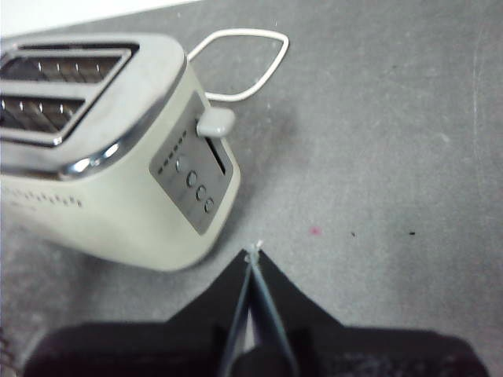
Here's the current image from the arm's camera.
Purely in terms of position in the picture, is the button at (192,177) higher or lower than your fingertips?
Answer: higher
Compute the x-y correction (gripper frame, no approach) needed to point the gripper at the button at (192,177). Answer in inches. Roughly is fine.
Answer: 2 inches left and 1 inch down
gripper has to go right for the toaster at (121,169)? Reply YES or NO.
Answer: NO
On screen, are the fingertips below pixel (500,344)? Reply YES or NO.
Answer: NO
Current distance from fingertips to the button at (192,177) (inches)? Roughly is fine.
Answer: 7 inches
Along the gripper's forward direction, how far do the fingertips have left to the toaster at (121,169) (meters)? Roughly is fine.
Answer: 0.11 meters
